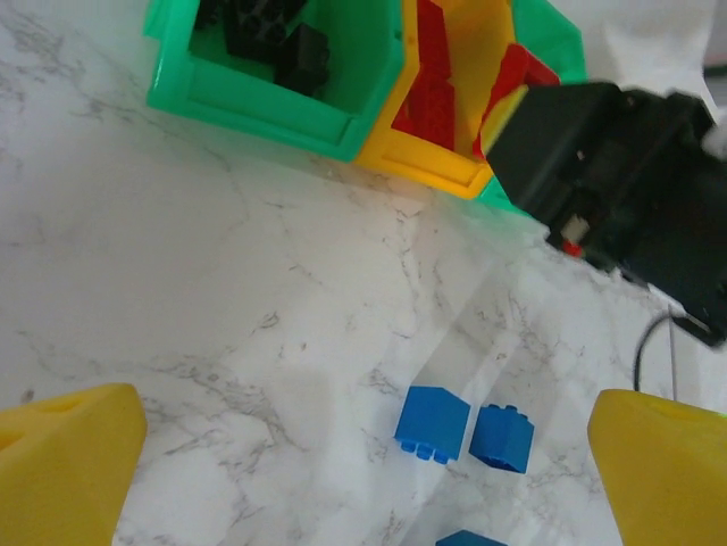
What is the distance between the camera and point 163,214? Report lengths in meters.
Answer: 0.231 m
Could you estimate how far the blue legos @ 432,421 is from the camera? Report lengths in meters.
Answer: 0.285 m
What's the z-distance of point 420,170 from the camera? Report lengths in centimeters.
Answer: 31.0 cm
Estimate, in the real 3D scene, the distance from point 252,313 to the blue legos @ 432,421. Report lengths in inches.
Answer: 5.2 in
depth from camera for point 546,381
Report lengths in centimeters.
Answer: 43.2 cm
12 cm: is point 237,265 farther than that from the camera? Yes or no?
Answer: Yes
